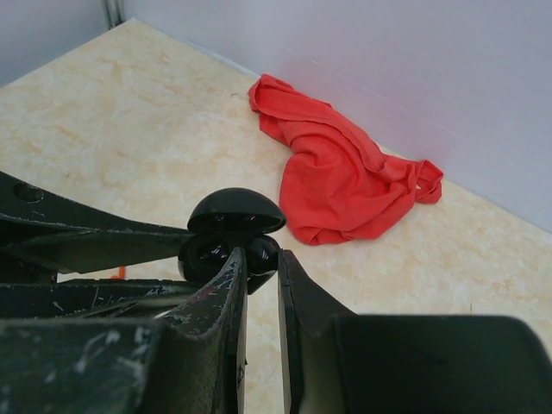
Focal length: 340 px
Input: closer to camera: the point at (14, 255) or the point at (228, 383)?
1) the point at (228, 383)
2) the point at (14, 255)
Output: 1
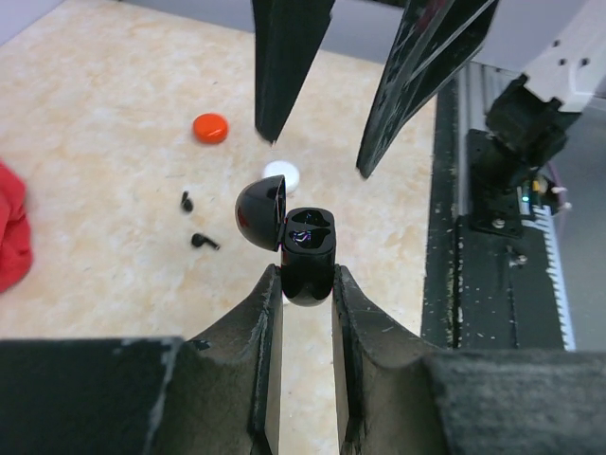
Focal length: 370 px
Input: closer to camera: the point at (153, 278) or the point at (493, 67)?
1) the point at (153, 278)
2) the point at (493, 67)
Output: 1
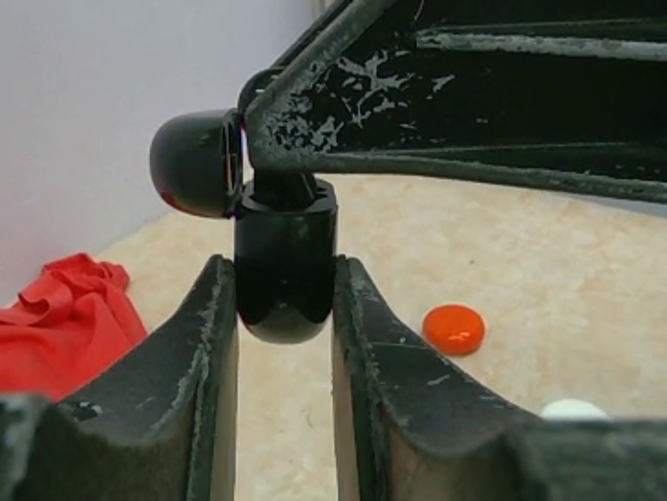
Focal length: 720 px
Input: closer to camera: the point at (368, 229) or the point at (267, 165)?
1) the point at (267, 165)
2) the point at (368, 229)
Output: 1
